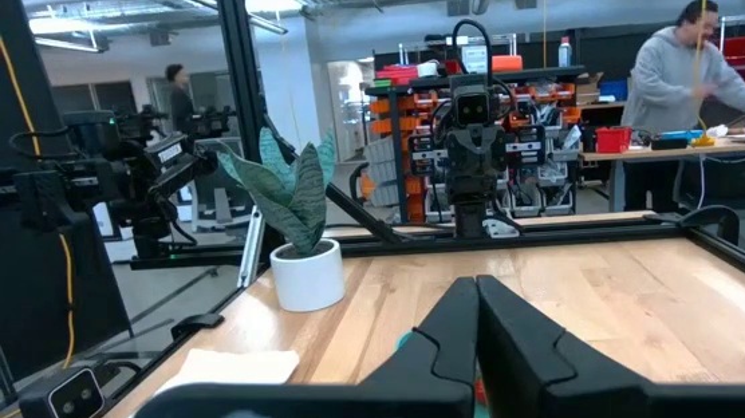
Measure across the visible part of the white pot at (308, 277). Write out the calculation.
Physical size ~ 8.9 cm
Edge pixels: (274, 281), (342, 271)
Size in the image = sqrt((342 - 274)**2 + (281 - 271)**2) = 69 px
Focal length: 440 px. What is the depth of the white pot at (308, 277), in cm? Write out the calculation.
Depth = focal length * physical size / size in the image = 440 * 8.9 / 69 = 56.8 cm
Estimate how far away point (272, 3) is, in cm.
476.3
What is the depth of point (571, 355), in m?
0.066
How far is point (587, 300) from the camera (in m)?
0.541
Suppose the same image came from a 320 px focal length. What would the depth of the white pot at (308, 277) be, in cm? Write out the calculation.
Depth = focal length * physical size / size in the image = 320 * 8.9 / 69 = 41.3 cm
